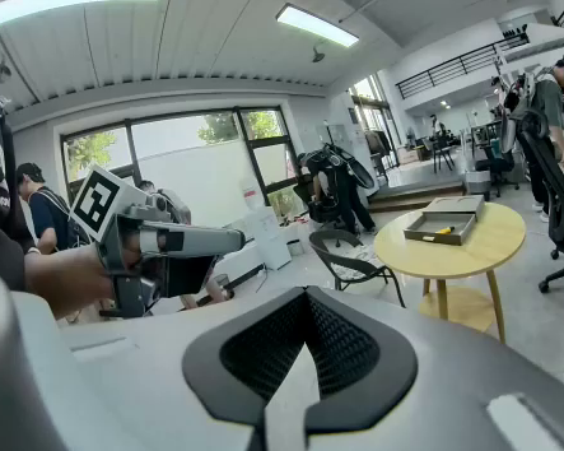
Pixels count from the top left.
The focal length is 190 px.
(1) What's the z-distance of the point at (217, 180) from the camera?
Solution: 2.874 metres.
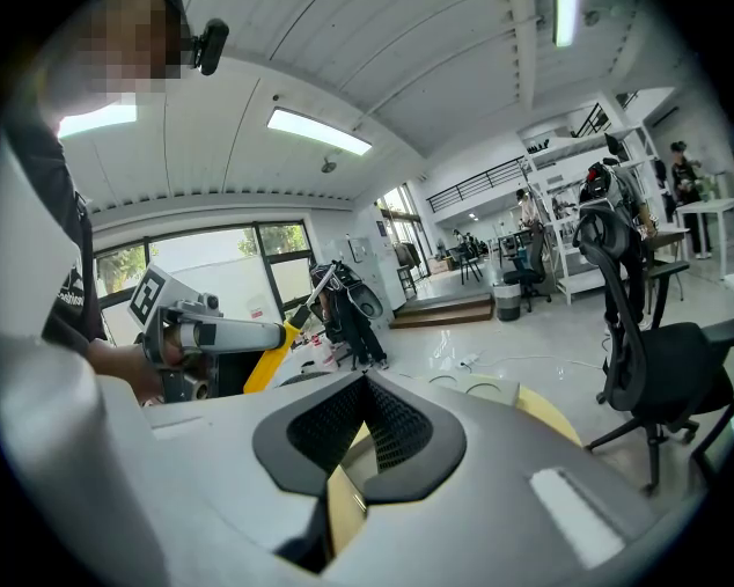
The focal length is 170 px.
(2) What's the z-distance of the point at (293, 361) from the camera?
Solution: 2.152 metres.
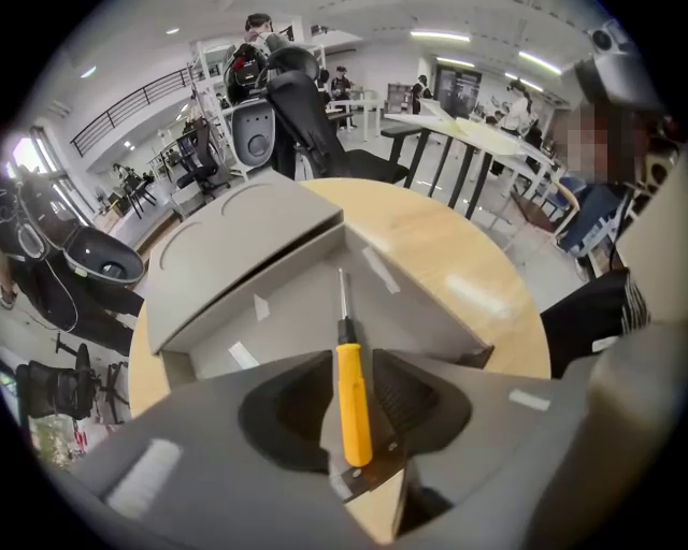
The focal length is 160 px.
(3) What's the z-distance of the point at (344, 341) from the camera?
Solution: 0.129 metres.
